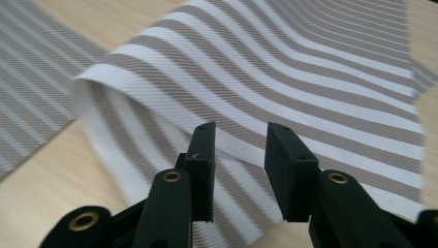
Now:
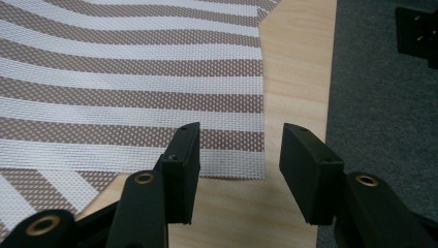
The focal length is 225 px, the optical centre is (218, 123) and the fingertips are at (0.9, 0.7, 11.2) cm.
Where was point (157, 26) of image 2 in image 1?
[338, 86]
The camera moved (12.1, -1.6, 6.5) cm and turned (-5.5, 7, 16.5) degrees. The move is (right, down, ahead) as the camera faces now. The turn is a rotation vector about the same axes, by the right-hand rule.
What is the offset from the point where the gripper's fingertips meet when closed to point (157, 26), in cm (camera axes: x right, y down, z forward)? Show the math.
Same point in image 1: (338, 86)
Lens distortion: small
Corrected for the turn = (338, 86) rotated by (5.5, -7, -16.5) degrees = (290, 38)
Disparity in x = 290 - 157 = 133 px
Pixels from centre = 290 - 218 = 72 px
Depth = (focal length · move right - pixels from centre · move ahead) / disparity = (225 · 12.1 - 72 · 6.5) / 133 = (2722.5 - 468) / 133 = 2254.5 / 133 = 17.0 cm
Right of the camera = (x - centre x) · depth / focal length = (157 - 218) · 17.0 / 225 = -4.6 cm
Down from the camera = (y - centre y) · depth / focal length = (26 - 123) · 17.0 / 225 = -7.3 cm
Offset = (right, down, depth) - fingertips = (-4.6, -7.3, 17.0) - (0.9, 0.7, 11.2) = (-5.5, -8.0, 5.8) cm
Is that point where the fingertips would close? no
